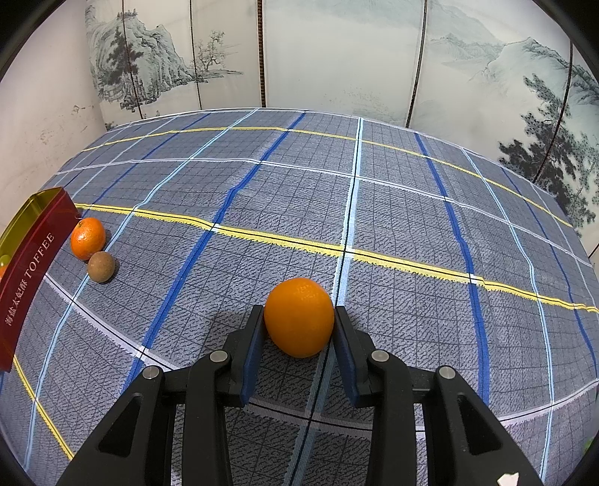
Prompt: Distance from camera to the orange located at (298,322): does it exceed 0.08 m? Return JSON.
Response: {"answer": true}

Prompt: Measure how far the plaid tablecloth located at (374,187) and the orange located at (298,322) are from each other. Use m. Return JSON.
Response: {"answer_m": 0.168}

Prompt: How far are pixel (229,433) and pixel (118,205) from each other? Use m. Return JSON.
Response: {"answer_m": 0.251}

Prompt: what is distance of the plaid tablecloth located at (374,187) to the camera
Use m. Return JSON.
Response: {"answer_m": 0.212}

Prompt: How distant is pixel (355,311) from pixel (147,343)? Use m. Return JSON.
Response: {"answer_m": 0.130}

